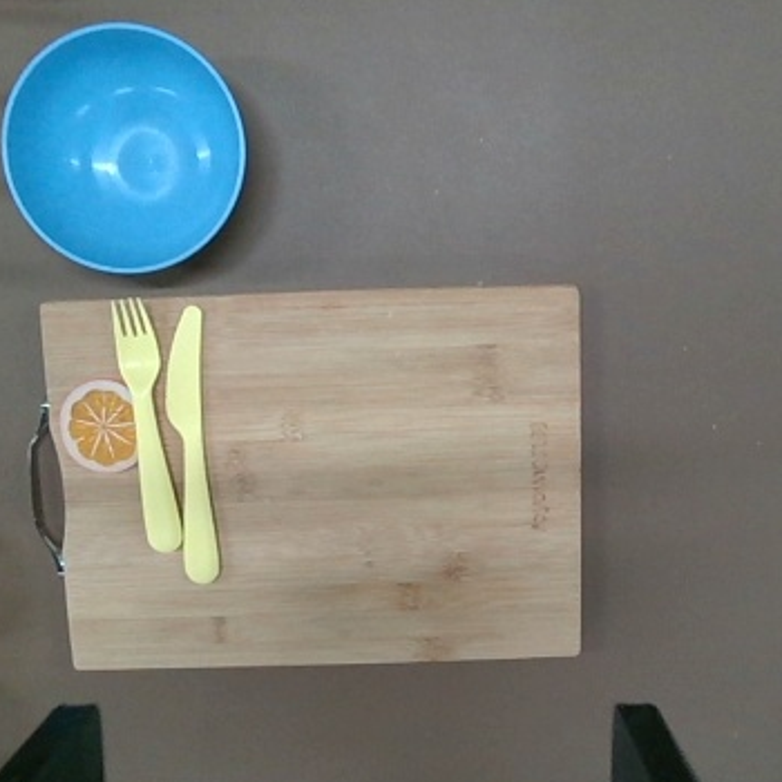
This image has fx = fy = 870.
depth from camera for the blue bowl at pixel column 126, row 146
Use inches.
Its depth is about 20.3 in.
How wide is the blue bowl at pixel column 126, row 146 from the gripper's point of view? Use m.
Something like 0.136 m.
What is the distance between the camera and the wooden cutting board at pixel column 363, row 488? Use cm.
Depth: 54.4 cm.
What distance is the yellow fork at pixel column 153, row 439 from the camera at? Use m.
Maybe 0.534 m.
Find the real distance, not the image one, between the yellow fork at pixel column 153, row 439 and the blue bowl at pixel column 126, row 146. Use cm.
approx 17.7 cm
